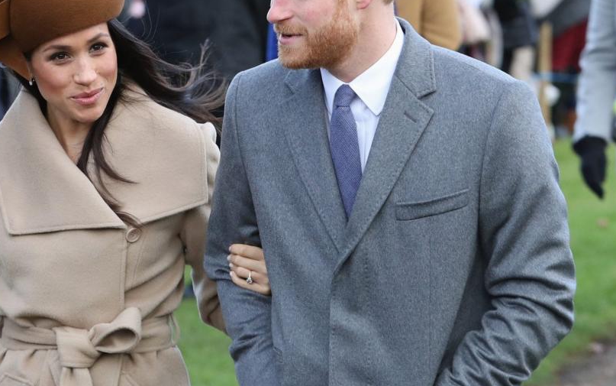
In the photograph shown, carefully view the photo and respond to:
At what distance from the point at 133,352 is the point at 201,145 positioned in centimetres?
63

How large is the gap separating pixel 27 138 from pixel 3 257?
0.38 meters

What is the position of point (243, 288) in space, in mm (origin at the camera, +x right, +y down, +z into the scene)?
(-151, 221, 7148)

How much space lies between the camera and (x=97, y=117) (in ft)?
25.4

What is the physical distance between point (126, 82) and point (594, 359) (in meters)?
8.20

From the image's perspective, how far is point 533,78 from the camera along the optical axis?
94.9ft

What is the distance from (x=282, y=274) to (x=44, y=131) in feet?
3.73

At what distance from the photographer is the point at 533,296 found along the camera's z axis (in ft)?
21.4

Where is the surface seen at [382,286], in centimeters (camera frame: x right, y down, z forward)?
(16, 20, 659)

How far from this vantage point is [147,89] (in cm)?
810

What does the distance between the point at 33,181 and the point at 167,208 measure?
35cm

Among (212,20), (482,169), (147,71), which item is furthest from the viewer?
(212,20)

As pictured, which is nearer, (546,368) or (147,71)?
(147,71)

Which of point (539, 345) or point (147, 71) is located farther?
point (147, 71)

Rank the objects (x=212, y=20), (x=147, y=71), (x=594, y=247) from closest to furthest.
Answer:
(x=147, y=71), (x=212, y=20), (x=594, y=247)

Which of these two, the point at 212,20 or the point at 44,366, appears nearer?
the point at 44,366

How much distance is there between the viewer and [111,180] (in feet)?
25.4

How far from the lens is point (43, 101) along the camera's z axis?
316 inches

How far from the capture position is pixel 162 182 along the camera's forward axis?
7748mm

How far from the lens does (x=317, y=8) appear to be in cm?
673

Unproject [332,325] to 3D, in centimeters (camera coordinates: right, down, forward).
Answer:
(5, 28, 662)

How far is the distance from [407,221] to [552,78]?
2399cm

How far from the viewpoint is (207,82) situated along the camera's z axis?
369 inches
